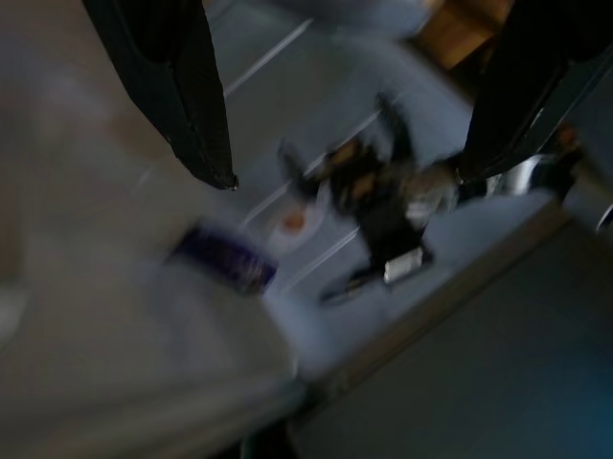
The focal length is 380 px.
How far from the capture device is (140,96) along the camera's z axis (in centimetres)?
7.0

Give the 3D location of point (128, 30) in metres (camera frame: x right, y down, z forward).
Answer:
(-0.029, -0.033, 0.061)

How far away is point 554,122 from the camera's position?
0.077 meters

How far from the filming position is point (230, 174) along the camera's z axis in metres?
0.107

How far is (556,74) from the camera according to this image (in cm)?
6.9

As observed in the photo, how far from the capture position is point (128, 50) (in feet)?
0.205

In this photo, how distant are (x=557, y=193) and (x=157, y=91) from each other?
472mm

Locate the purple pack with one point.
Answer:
[226,259]

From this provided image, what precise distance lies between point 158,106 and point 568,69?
2.96 inches

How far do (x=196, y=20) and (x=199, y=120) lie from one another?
1.9cm

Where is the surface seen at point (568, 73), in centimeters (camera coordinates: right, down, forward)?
(4.6, -2.9, 6.7)

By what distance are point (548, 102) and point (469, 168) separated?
0.033m

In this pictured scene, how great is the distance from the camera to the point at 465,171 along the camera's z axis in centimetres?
10.8

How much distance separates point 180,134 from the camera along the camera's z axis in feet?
0.263

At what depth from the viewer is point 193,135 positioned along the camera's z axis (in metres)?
0.081
